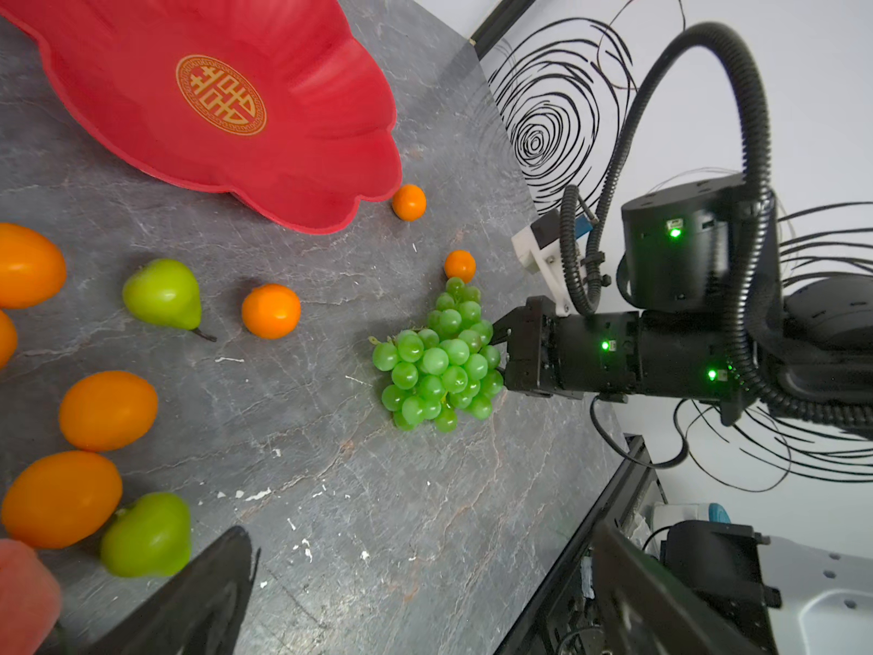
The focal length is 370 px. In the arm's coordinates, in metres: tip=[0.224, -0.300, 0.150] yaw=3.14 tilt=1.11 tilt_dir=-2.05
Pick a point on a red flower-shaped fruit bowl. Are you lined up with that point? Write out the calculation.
Red flower-shaped fruit bowl: pixel (235, 96)
Going straight down, the gripper lands at: (228, 537)
Gap right in the image ≈ -0.055 m
Gap up in the image ≈ 0.274 m
Image right, in the arm's axes = (cos(yaw), sin(yaw)) = (cos(3.14), sin(3.14)) = (-1.000, 0.002)
Image up, in the arm's axes = (-sin(yaw), cos(yaw)) = (-0.002, -1.000)
Move = gap right × image right + gap up × image up = -0.055 × (-1.000, 0.002) + 0.274 × (-0.002, -1.000) = (0.054, -0.274) m
New position = tip + move = (0.224, -0.300) + (0.054, -0.274) = (0.278, -0.574) m
Length of the move = √(0.054² + (-0.274)²) = 0.279 m
Lined up (within 0.02 m)? 0.279 ≥ 0.02, so no
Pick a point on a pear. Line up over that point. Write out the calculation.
Pear: pixel (162, 296)
Going straight down, the gripper lands at: (228, 537)
Gap right in the image ≈ -0.060 m
Gap up in the image ≈ 0.099 m
Image right, in the arm's axes = (cos(yaw), sin(yaw)) = (cos(3.14), sin(3.14)) = (-1.000, 0.002)
Image up, in the arm's axes = (-sin(yaw), cos(yaw)) = (-0.002, -1.000)
Move = gap right × image right + gap up × image up = -0.060 × (-1.000, 0.002) + 0.099 × (-0.002, -1.000) = (0.060, -0.099) m
New position = tip + move = (0.224, -0.300) + (0.060, -0.099) = (0.284, -0.399) m
Length of the move = √(0.060² + (-0.099)²) = 0.116 m
Lined up before moving (within 0.02 m)? 0.116 ≥ 0.02, so no
